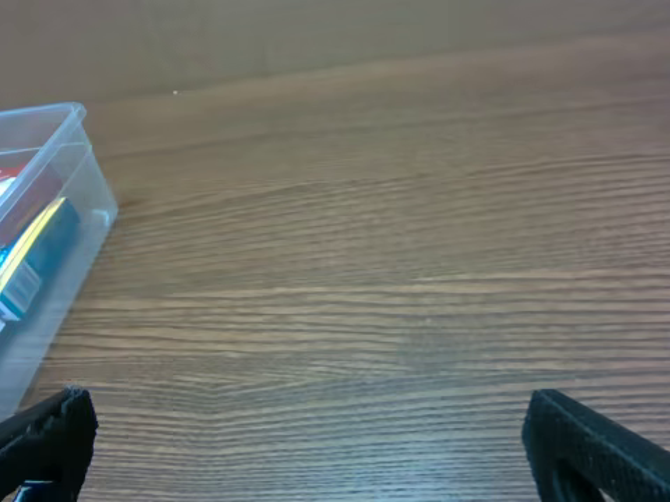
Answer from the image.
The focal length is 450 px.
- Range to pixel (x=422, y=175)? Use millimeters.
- 391 millimeters.
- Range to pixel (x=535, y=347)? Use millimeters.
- 262 millimeters.
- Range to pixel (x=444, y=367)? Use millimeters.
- 259 millimeters.
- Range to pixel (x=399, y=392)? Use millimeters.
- 251 millimeters.
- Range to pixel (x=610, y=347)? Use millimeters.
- 258 millimeters.
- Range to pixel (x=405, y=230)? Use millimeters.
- 344 millimeters.
